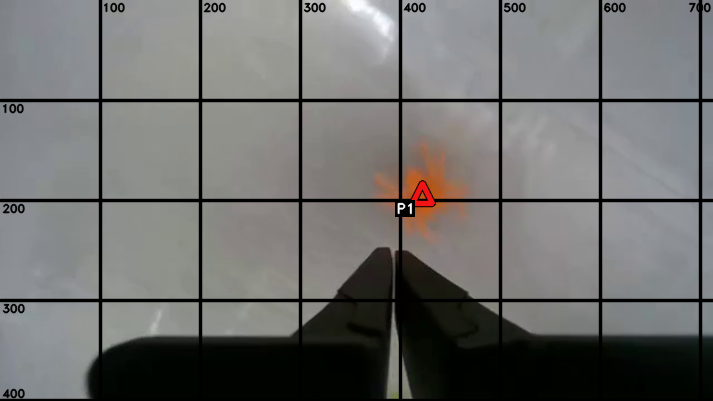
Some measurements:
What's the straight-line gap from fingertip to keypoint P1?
Measured at the fingertips, my distance to keypoint P1 is 2.7 centimeters.

